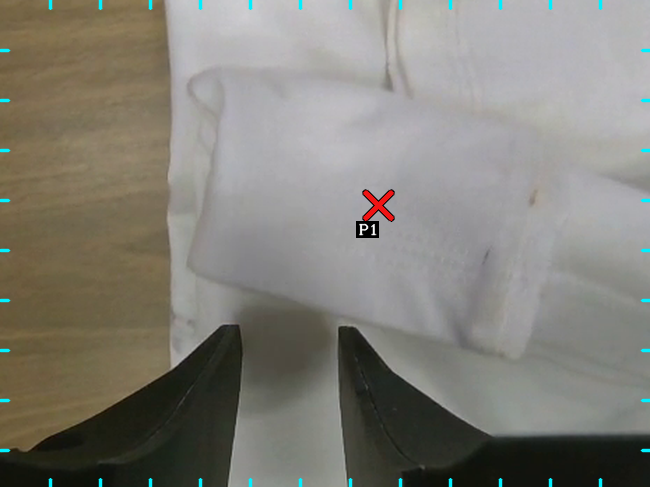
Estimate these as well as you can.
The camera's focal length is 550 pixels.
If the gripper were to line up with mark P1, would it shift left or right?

right

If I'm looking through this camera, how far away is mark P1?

14.7 centimetres

